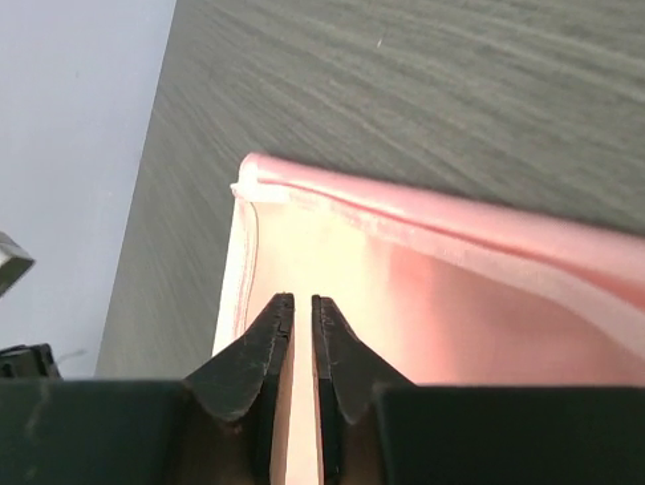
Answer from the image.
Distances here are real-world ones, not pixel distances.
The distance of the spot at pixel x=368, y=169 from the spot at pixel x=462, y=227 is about 5 centimetres.
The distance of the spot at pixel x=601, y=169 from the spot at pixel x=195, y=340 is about 26 centimetres.
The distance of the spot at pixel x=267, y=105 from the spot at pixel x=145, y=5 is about 26 centimetres.
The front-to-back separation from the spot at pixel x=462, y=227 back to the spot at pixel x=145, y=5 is 30 centimetres.
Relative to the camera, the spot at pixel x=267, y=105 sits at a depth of 26 centimetres.
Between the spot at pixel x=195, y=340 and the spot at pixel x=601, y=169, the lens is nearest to the spot at pixel x=601, y=169.
